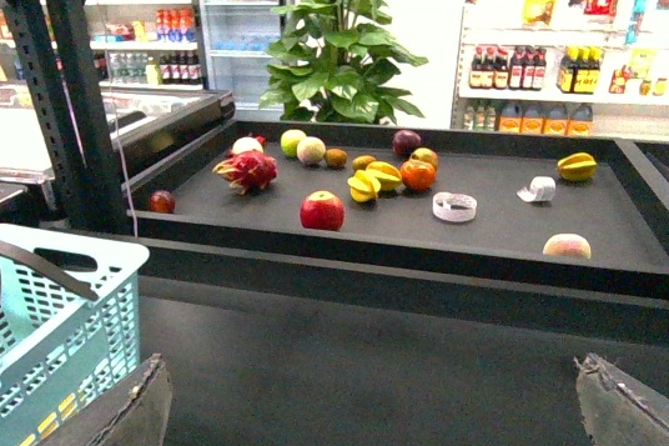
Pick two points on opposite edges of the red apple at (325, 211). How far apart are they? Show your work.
Actual size: about 9.7 cm
Opposite edges: (300, 211), (345, 211)
Size in the image = 345 - 300 = 45 px
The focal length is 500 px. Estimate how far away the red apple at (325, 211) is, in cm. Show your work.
Depth = focal length * actual size / size in the image = 500 * 9.7 / 45 = 107.8 cm
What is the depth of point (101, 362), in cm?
55.2
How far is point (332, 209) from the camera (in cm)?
106.3
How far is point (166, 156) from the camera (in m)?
1.39
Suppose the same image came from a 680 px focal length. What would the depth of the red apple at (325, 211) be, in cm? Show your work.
Depth = focal length * actual size / size in the image = 680 * 9.7 / 45 = 146.6 cm
